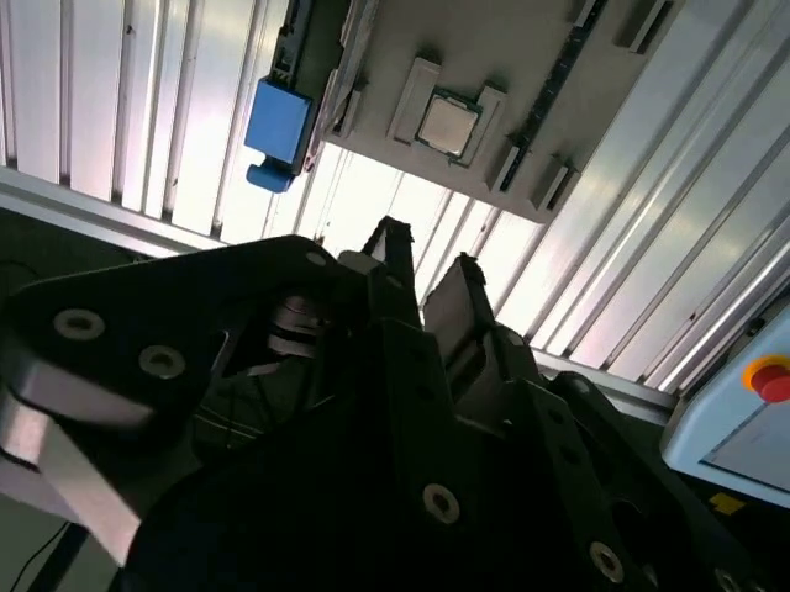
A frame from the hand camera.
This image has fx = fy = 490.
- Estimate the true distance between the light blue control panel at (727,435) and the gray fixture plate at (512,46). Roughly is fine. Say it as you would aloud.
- Thirty-eight centimetres.
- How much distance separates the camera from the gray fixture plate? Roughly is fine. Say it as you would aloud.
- Thirty-one centimetres.
